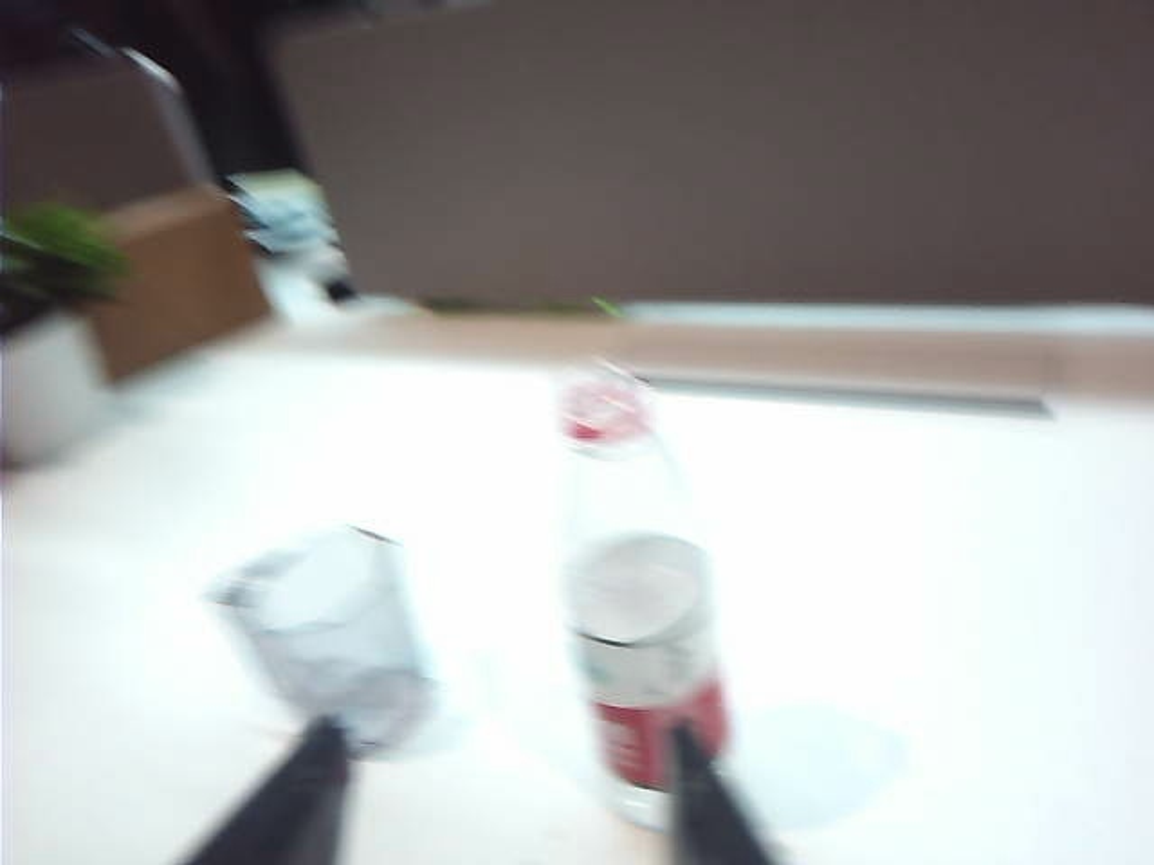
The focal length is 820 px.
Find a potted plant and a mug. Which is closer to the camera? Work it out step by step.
Potted plant: pixel (54, 345), depth ~ 84.2 cm
Mug: pixel (334, 631), depth ~ 39.7 cm
Depths: 39.7 < 84.2
Closer: mug
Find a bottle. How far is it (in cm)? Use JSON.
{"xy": [633, 613], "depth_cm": 30.4}
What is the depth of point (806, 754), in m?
0.396
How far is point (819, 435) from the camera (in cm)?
62.4
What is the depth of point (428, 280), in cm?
98.0
